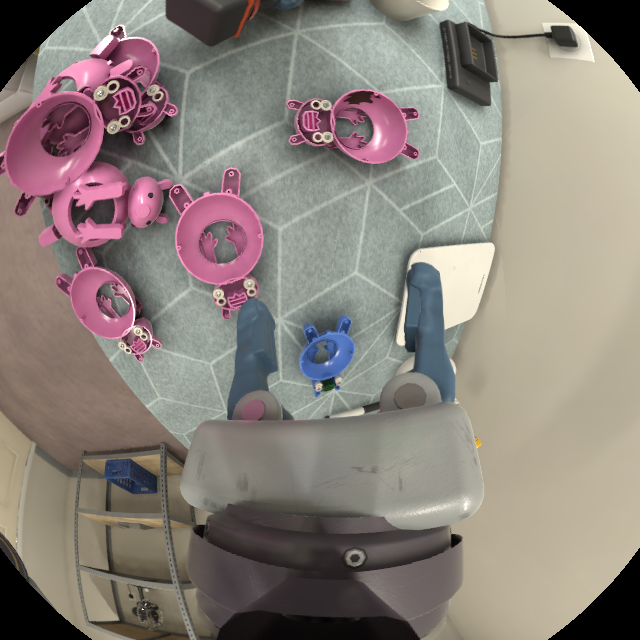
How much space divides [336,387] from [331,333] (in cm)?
11.6

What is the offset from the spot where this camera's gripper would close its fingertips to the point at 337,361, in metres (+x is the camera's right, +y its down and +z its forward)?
(0.018, 0.074, 0.226)

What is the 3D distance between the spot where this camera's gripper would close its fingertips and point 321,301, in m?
0.17

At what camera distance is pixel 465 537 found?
495mm

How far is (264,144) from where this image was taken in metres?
0.17

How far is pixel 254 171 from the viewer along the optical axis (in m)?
0.18

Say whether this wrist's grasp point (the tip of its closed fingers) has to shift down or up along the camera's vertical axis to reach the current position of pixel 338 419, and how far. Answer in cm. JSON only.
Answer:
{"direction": "down", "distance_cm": 3.5}

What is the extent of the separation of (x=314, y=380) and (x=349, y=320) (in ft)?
0.36

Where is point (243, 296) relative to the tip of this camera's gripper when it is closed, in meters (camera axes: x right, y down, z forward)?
(-0.082, -0.010, 0.097)

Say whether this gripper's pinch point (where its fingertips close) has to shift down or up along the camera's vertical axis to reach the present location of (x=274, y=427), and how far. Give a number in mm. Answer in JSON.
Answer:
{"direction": "down", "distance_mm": 38}

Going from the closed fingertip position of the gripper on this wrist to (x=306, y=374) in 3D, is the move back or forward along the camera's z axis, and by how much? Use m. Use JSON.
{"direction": "forward", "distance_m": 0.198}

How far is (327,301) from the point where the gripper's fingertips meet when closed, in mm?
177

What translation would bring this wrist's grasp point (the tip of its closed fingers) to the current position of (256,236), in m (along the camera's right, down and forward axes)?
(-0.067, -0.065, 0.084)

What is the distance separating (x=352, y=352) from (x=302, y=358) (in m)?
0.07

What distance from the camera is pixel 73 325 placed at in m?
0.69

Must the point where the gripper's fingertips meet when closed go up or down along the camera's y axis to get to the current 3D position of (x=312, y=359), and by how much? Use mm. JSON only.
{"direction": "down", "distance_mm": 71}

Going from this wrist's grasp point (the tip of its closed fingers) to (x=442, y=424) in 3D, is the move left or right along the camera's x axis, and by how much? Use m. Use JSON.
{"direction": "right", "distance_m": 0.016}

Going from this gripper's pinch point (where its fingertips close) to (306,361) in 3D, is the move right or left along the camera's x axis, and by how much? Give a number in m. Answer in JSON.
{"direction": "left", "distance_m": 0.027}

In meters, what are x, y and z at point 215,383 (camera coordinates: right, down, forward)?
(-0.150, 0.091, 0.309)

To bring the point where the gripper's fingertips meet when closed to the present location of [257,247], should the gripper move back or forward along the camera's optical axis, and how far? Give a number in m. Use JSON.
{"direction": "forward", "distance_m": 0.086}
